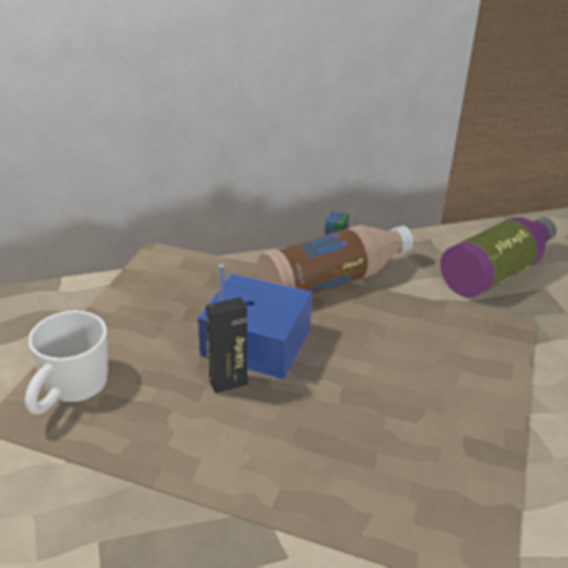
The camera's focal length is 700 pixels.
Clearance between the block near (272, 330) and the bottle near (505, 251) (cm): 17.6
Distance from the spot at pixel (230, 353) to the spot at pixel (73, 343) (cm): 16.7
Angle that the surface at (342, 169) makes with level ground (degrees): 90
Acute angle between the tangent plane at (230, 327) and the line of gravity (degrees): 0
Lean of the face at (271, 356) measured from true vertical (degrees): 0
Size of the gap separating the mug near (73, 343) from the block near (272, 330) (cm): 8.9
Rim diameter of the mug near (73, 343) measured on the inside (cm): 6.7
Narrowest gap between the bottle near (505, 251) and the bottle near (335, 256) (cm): 4.1
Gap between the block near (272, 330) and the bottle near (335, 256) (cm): 1.3
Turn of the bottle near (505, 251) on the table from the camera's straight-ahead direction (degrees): 50
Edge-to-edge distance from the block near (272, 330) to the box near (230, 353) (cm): 0.8
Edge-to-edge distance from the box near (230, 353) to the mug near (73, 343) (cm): 9.5
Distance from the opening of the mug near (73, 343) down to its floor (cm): 5.5
